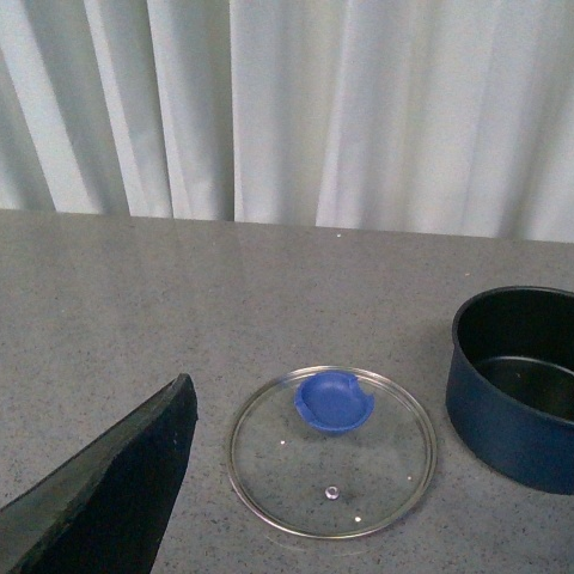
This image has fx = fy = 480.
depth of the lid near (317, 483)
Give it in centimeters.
About 35.6 cm
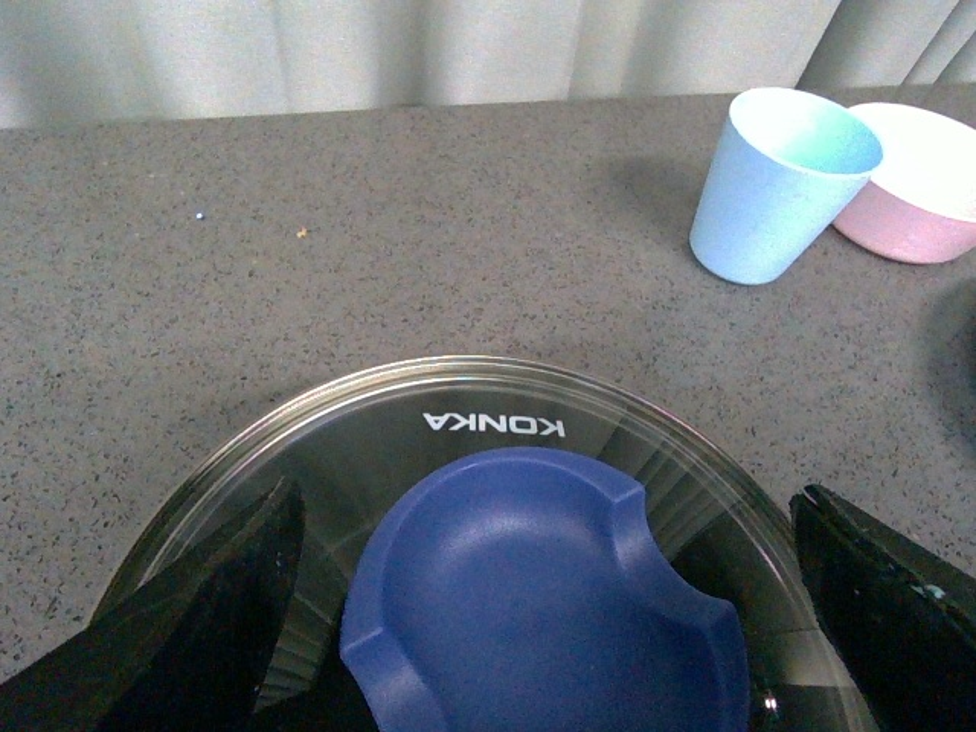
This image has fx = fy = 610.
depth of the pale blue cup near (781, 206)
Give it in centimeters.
About 29.2 cm
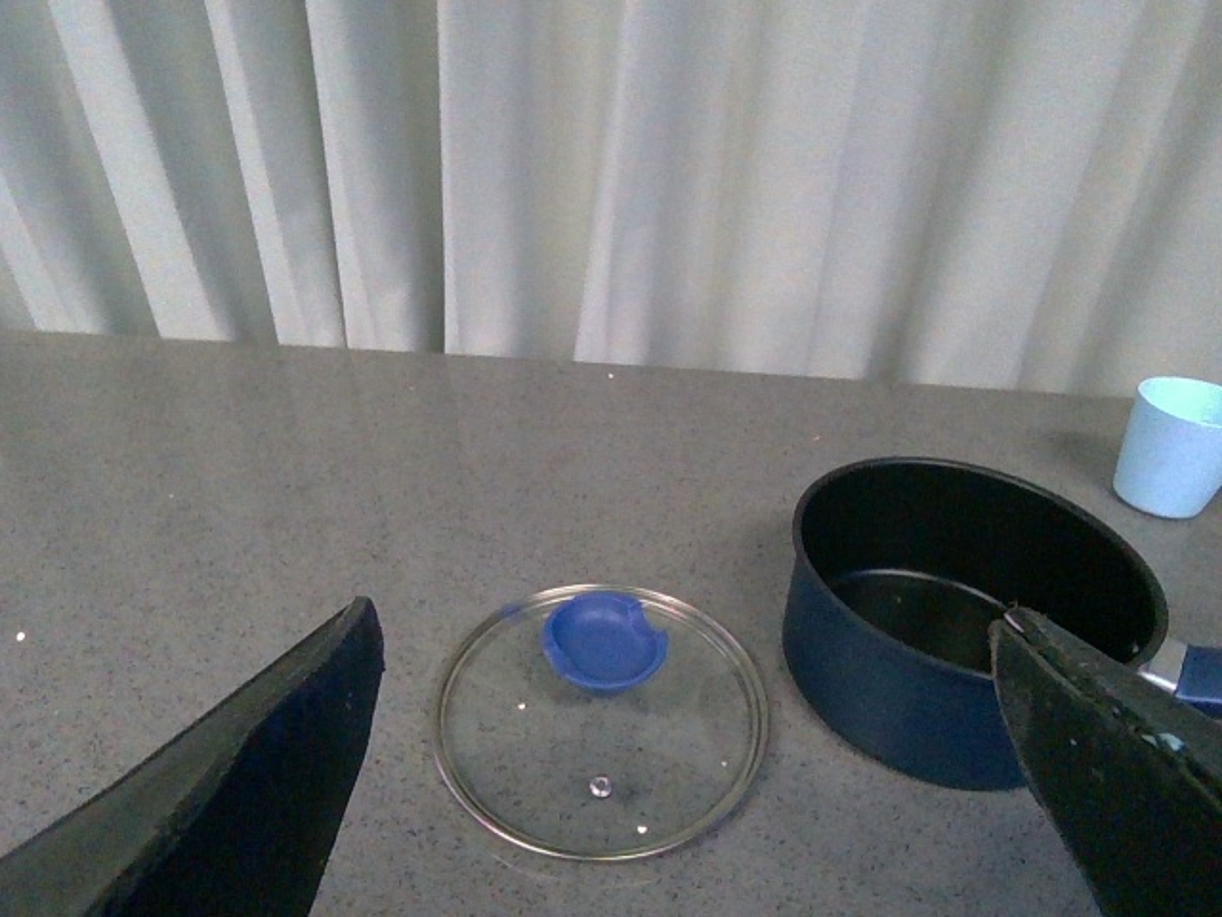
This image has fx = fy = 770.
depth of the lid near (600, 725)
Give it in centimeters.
About 37.9 cm
